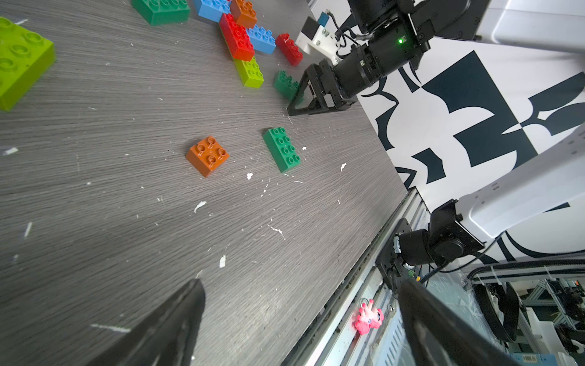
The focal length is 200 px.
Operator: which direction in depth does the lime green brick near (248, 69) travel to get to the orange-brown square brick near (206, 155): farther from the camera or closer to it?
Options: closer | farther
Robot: closer
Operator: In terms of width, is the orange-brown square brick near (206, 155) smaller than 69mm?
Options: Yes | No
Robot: Yes
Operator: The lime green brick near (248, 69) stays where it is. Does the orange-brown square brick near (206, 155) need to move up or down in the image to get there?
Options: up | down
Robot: up
